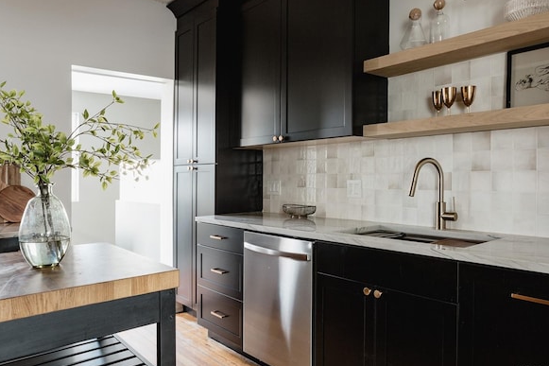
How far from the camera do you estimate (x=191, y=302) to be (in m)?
3.34

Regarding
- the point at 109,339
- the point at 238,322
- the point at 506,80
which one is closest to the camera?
the point at 109,339

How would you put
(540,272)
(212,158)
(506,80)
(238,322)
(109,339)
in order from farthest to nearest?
(212,158) > (238,322) > (506,80) > (109,339) > (540,272)

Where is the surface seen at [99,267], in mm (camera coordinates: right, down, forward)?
(-606, 291, 1378)

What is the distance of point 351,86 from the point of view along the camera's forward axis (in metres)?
2.29

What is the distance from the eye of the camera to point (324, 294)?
2072 millimetres

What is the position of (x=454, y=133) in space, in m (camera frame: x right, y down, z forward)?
(0.99, -0.27, 2.15)

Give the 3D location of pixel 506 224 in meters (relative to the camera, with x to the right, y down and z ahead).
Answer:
(1.16, 0.21, 1.97)

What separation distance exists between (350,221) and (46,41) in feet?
9.03

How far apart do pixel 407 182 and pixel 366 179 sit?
0.98 feet

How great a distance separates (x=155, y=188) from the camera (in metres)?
5.44

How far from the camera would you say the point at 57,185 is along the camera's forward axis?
3221mm

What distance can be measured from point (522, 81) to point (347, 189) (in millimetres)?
1201

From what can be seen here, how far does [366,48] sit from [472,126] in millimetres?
823

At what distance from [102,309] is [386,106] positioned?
198cm

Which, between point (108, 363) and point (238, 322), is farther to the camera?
point (238, 322)

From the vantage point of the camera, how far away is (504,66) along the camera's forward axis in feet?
6.48

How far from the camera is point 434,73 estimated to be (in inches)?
89.1

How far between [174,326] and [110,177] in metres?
0.58

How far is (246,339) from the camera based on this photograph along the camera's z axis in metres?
2.57

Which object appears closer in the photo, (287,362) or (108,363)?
(108,363)

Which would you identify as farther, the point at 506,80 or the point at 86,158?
the point at 506,80

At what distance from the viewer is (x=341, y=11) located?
235 cm
